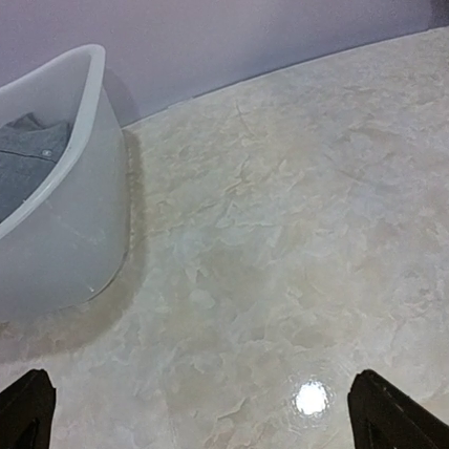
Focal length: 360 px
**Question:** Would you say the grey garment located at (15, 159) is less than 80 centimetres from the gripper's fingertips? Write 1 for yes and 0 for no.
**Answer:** 1

